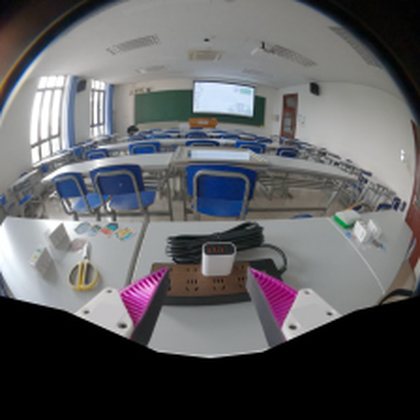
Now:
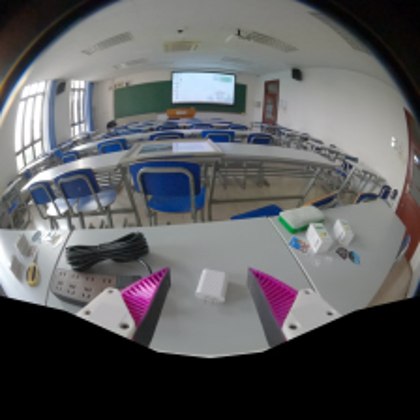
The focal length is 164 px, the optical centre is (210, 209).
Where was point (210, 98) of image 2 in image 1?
[231, 109]
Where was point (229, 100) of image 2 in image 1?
[249, 112]
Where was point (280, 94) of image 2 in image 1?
[298, 108]
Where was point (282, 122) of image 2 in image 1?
[300, 137]
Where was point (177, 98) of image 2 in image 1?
[197, 107]
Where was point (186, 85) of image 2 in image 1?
[207, 95]
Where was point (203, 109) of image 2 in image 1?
[223, 120]
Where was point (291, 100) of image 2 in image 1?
[309, 114]
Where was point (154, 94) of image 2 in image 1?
[176, 102]
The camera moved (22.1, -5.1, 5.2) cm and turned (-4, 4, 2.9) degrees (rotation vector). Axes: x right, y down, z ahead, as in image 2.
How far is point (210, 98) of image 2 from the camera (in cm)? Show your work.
Match in image 1: (231, 109)
Lens distortion: too large to triangulate
Depth by eye: about 552.8 cm
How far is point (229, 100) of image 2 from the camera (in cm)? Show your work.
Match in image 1: (249, 112)
Lens distortion: too large to triangulate
Depth by eye: about 570.9 cm
